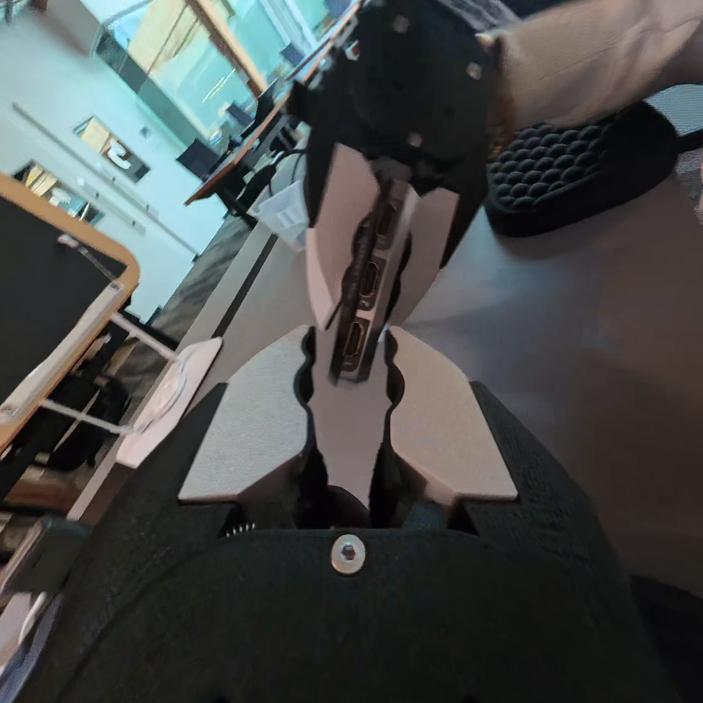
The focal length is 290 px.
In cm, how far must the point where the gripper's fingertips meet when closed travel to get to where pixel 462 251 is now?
19.8

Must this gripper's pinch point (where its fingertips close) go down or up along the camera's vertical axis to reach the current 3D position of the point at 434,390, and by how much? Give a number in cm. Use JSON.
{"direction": "down", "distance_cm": 2.1}

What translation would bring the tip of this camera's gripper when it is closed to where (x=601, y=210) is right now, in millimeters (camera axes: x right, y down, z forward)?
(186, -95, 75)

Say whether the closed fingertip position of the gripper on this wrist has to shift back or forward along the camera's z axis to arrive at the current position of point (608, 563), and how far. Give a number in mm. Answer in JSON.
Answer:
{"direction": "back", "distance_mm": 92}

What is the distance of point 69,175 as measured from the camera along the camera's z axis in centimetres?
369.9

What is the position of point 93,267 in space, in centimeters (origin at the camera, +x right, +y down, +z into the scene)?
(-37.0, -12.0, 42.3)

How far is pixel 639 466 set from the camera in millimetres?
137

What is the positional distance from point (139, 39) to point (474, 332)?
20.843 ft

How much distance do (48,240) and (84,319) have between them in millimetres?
123

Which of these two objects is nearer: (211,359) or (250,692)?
(250,692)

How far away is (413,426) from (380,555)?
34 mm

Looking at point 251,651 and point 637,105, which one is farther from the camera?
point 637,105

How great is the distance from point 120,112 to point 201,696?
20.768 ft

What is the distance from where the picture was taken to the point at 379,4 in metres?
0.124

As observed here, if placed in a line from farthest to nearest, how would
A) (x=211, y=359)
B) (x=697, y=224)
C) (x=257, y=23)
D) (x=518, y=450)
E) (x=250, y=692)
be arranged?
1. (x=257, y=23)
2. (x=211, y=359)
3. (x=697, y=224)
4. (x=518, y=450)
5. (x=250, y=692)

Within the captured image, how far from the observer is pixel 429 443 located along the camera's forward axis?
2.88 inches

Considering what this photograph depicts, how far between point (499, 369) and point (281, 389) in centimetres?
16.5

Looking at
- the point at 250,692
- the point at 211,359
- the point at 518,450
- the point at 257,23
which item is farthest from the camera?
the point at 257,23

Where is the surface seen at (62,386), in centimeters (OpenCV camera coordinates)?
(-134.1, 16.0, 136.6)

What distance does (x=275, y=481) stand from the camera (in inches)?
2.59

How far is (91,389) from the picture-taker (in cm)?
150.7

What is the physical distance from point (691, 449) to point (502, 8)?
0.194m

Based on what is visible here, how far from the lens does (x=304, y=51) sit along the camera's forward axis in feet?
16.181

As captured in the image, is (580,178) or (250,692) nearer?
(250,692)

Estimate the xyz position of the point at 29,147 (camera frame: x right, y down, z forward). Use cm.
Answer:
(-374.9, -238.3, 343.8)

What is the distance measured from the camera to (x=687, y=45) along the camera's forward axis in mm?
161

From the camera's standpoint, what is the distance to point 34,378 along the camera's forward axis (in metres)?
0.348
